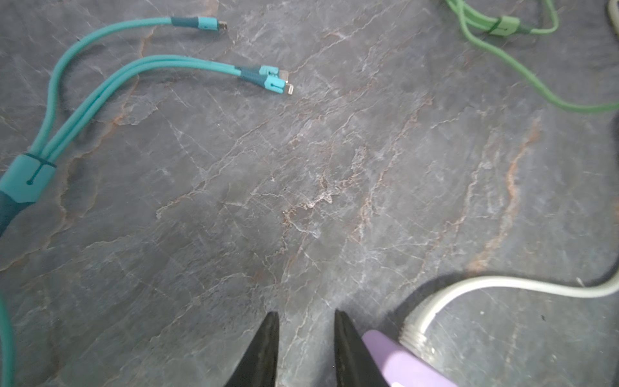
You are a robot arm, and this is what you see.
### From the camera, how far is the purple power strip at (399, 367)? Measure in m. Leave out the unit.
0.110

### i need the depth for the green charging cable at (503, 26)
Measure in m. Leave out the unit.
0.214

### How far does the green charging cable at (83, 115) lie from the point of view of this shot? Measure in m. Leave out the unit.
0.136

